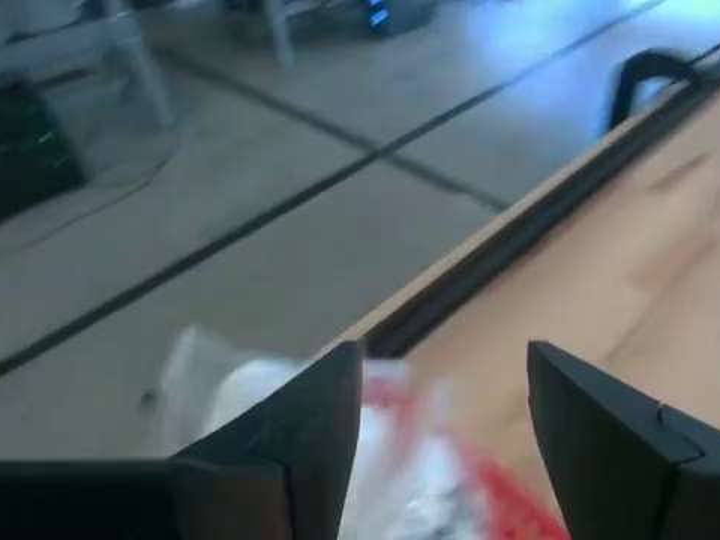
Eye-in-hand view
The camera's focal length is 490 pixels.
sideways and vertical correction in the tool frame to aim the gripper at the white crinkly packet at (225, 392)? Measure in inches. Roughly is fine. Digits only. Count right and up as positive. (-3, -2)
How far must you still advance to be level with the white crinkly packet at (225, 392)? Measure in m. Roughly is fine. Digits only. 0.06
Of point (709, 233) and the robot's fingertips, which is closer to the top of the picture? Point (709, 233)
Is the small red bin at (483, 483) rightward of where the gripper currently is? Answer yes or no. Yes
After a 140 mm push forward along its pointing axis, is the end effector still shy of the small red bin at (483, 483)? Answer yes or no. No
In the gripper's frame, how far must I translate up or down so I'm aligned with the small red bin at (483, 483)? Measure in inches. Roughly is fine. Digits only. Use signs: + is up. -4
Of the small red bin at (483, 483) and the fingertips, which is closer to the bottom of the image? The small red bin at (483, 483)
